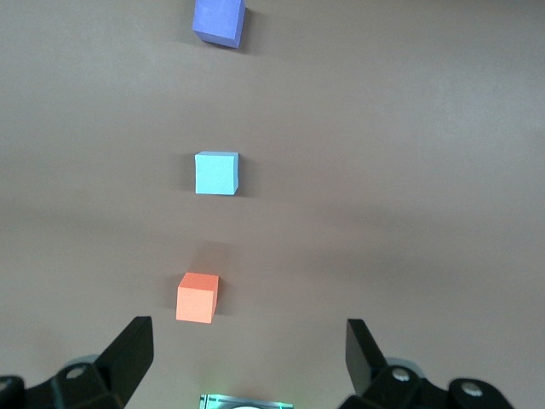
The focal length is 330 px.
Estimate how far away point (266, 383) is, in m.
0.671
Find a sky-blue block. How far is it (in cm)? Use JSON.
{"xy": [216, 168], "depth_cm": 49.3}
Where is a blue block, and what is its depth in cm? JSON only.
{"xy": [218, 19], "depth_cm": 44.5}
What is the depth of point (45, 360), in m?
0.648
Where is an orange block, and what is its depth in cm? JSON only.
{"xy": [197, 289], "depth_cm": 55.4}
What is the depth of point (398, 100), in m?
0.535
